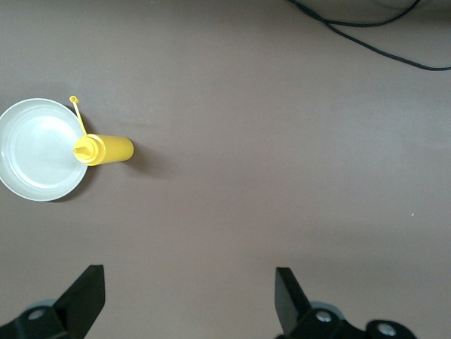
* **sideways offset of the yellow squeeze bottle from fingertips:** left 16.0cm
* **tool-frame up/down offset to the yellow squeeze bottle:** up 5.3cm
